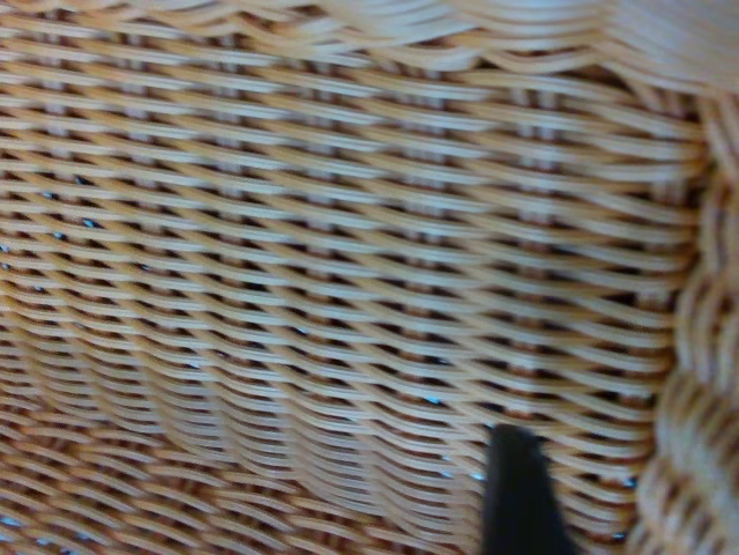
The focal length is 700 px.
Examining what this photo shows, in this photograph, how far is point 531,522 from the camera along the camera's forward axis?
0.304 feet

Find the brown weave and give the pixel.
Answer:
(290,266)

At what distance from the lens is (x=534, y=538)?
0.089 meters
